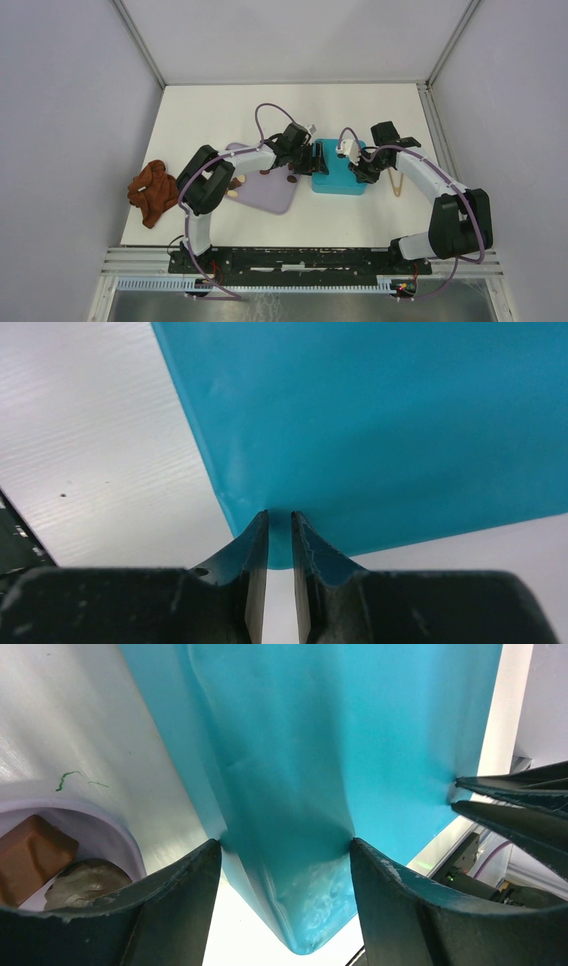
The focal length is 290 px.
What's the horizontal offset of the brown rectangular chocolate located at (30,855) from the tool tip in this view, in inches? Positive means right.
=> -3.6
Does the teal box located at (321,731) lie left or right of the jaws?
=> right
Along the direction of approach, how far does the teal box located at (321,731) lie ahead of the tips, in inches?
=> 0.6
